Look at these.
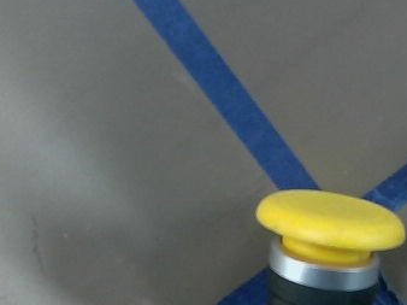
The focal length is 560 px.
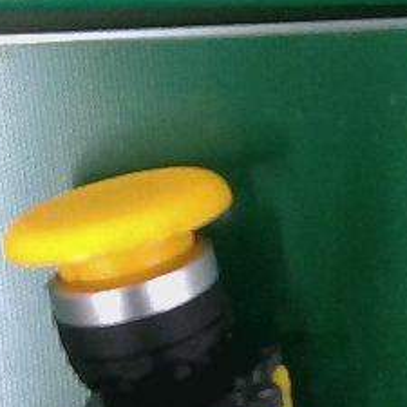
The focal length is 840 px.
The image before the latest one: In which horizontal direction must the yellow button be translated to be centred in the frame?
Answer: left
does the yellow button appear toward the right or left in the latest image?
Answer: left
